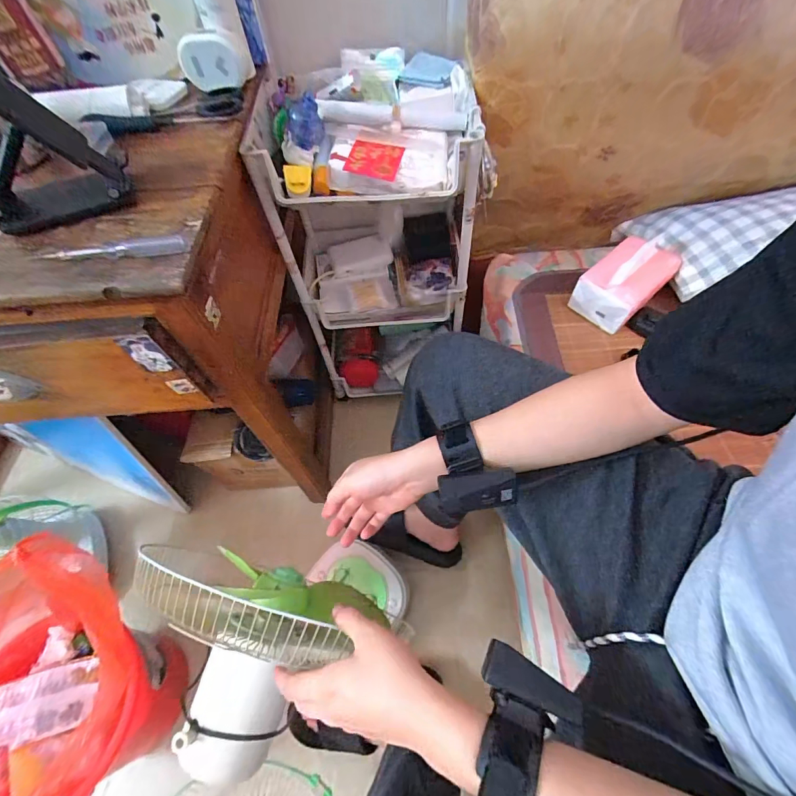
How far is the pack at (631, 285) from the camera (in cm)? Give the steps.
Endpoints: (579, 315), (656, 241)
True size ≈ 18.1 cm
Size in the image = √((656 − 579)² + (315 − 241)²) = 107 px
Focal length ≈ 390 px
Distance from the camera = focal length × true size ÷ size in the image = 390 × 18.1 ÷ 107 = 66.0 cm
